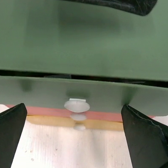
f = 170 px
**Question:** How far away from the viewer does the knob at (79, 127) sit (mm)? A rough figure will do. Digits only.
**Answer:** 303

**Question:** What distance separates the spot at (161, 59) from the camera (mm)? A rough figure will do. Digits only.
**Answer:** 119

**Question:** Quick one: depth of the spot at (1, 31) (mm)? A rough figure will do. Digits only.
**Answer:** 130

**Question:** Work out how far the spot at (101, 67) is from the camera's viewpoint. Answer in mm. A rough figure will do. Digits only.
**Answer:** 115

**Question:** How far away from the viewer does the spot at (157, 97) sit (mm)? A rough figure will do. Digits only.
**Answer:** 123

